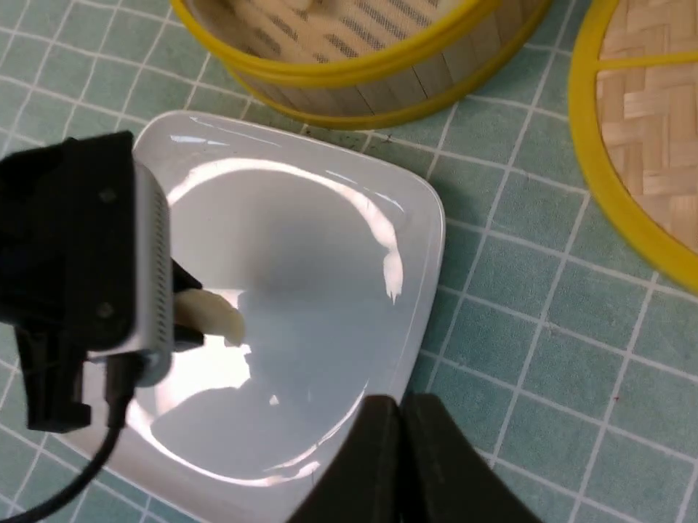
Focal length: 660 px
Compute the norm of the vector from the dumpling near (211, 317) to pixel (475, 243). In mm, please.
162 millimetres
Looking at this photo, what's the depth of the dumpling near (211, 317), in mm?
392 millimetres
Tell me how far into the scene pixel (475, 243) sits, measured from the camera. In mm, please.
389 millimetres
